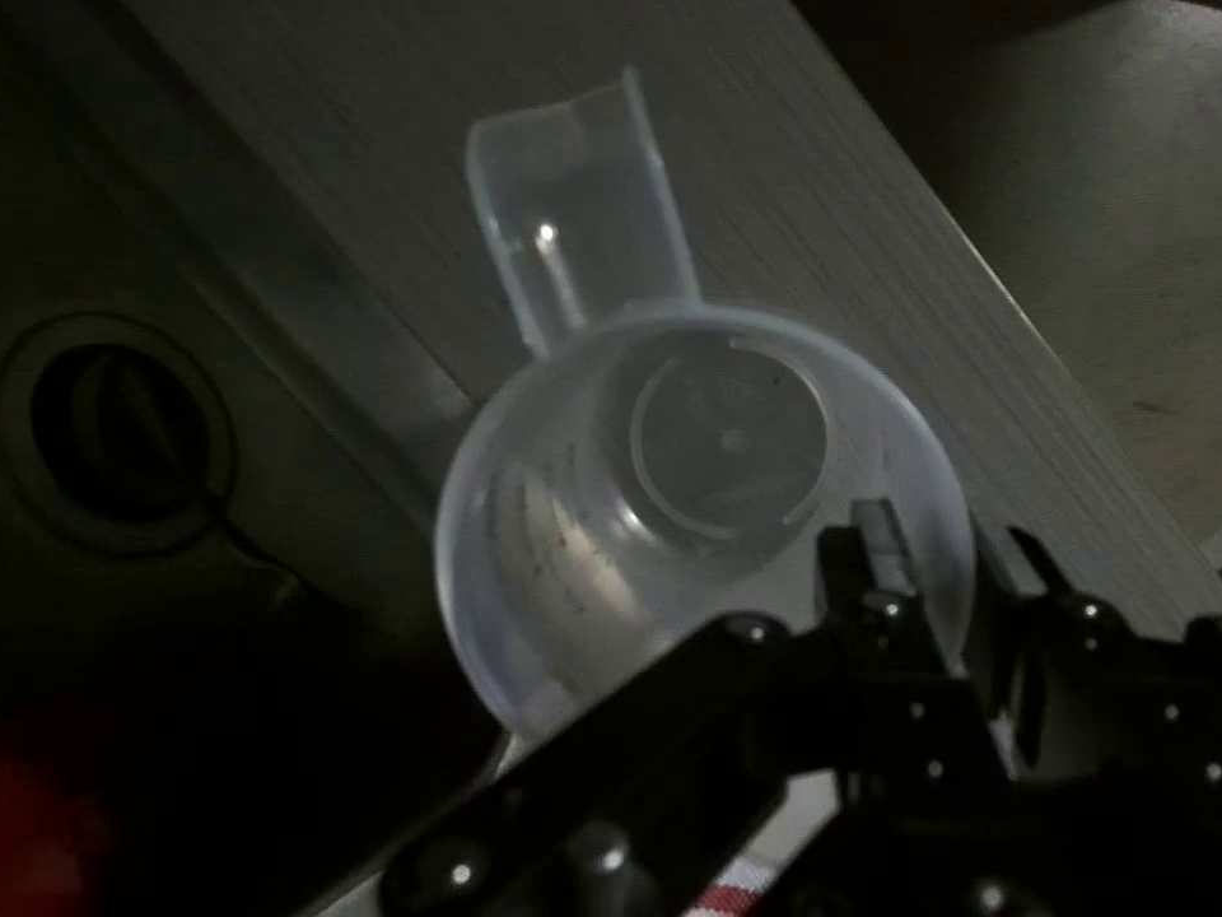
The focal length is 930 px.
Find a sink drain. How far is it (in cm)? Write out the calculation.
Pixel: (110, 409)
Endpoints: (62, 318), (169, 548)
Apparent span = √((169 - 62)² + (548 - 318)²) = 254 px
True span ≈ 11.4 cm
Distance = focal length × true span / apparent span = 930 × 11.4 / 254 = 41.7 cm
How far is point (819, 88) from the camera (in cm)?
20.4
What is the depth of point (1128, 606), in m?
0.23
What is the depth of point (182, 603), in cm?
45.0
